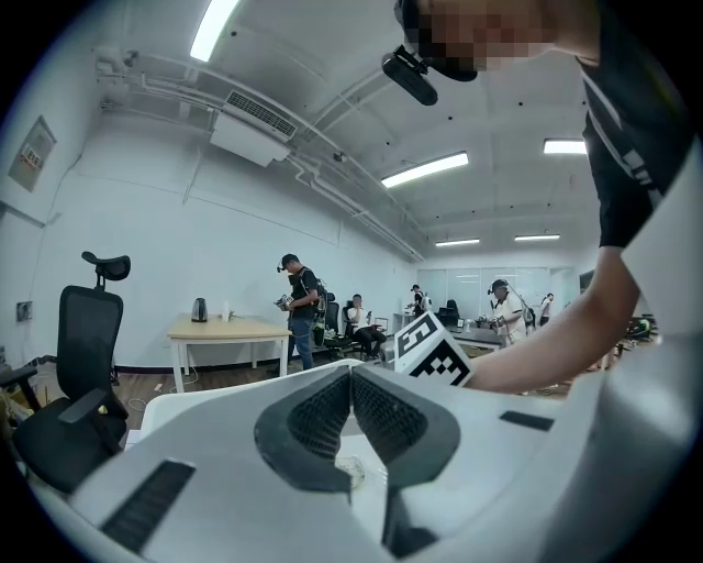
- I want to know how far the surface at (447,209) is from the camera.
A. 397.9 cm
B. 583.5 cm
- A
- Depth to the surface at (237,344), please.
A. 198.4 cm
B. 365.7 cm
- A
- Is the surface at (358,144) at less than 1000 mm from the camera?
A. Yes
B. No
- B
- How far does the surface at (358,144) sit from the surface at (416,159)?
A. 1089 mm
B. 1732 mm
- A
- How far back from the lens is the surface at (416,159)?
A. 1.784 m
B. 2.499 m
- B
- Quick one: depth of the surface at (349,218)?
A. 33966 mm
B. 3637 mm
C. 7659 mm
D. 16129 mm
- B
